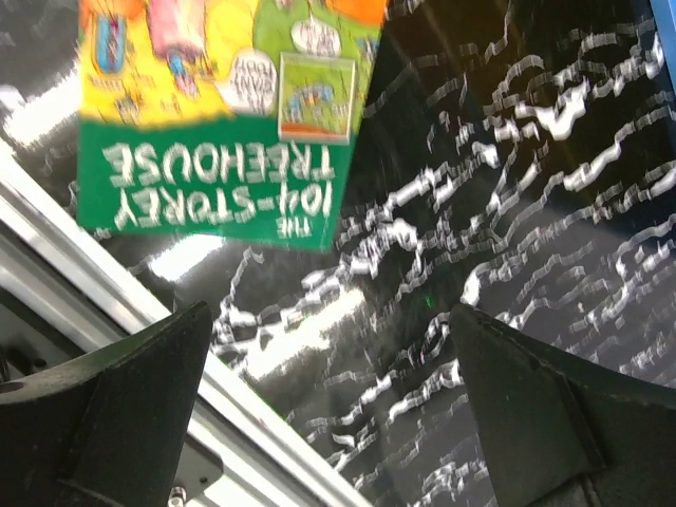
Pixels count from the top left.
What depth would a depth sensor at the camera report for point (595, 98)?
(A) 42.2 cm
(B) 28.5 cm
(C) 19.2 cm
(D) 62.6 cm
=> B
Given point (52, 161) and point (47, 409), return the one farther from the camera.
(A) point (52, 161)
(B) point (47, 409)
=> A
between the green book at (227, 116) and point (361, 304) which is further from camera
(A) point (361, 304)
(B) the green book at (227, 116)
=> A
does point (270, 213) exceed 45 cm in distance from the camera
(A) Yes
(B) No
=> B
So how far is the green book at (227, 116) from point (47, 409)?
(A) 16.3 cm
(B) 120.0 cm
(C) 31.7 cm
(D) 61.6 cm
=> A
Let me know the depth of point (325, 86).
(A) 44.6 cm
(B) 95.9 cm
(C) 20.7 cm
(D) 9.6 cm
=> C
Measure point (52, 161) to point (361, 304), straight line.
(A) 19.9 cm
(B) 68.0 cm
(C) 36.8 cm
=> A
